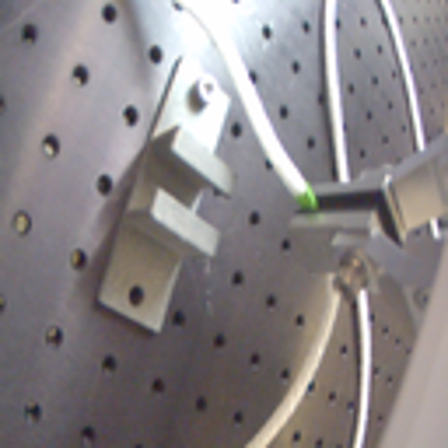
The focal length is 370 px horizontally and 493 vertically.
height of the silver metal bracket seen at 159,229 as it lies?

28 mm.

